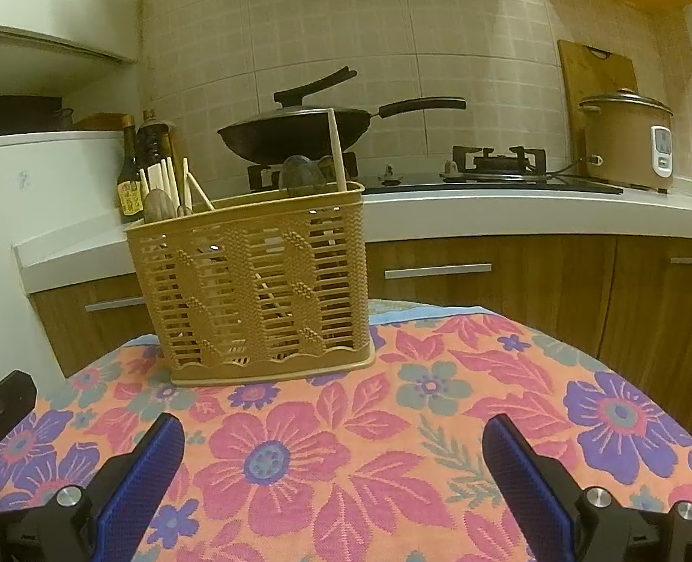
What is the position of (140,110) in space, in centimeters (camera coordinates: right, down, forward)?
(-61.1, -53.6, 90.6)

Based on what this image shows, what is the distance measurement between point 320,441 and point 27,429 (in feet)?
0.934

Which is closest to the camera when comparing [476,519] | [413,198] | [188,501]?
[476,519]

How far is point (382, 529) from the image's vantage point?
0.516ft

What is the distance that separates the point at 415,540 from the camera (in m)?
0.148

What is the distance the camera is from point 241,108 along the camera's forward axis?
0.942 metres

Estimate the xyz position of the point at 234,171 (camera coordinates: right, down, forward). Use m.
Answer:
(-0.316, -0.322, 1.000)

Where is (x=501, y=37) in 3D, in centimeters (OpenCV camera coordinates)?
(45.6, -73.3, 84.6)

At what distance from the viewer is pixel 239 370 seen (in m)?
0.291

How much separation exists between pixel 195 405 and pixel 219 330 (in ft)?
0.214

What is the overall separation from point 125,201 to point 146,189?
59.7cm

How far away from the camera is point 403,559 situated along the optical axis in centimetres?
13.9

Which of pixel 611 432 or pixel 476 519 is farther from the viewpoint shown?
pixel 611 432

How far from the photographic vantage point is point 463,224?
44.1cm

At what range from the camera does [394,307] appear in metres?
0.406

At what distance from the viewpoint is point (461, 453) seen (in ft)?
0.659

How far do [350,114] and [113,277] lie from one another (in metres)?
0.491

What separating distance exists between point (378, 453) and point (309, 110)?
1.823 feet

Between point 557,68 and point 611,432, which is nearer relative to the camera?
point 611,432

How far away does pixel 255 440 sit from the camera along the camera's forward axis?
22.8 cm

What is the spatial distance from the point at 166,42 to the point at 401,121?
0.756 meters

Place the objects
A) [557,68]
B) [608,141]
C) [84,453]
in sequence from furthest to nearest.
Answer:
[557,68]
[608,141]
[84,453]

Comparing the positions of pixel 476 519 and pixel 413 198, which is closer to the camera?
pixel 476 519
